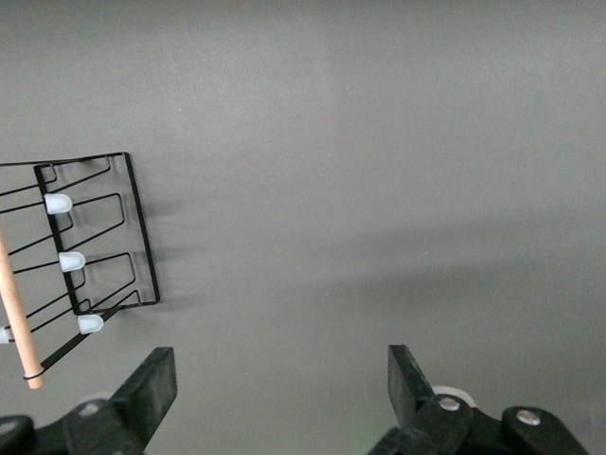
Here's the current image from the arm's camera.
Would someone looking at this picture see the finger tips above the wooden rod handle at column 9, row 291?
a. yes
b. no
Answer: b
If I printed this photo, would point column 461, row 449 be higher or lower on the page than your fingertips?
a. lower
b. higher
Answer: a
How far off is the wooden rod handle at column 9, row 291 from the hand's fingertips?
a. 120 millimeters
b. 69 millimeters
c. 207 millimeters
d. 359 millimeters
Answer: d
